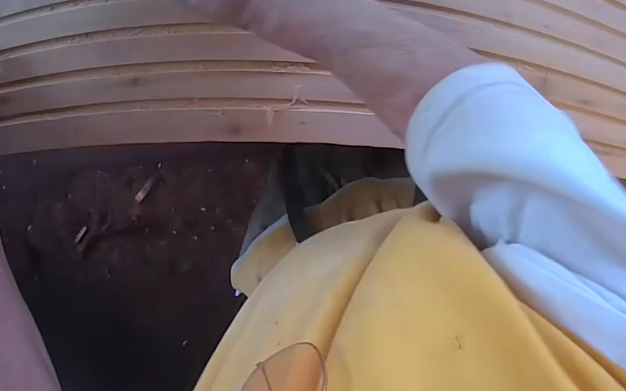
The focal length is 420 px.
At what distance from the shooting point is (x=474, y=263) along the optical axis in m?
0.179

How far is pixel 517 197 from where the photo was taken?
0.705ft

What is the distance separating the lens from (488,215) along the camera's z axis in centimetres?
23.4

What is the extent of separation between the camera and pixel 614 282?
146 mm

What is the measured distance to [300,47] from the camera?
0.268m

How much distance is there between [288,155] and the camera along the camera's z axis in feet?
2.359

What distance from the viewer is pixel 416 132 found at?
0.253 metres

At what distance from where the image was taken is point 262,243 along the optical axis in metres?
0.550

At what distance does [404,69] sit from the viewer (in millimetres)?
247
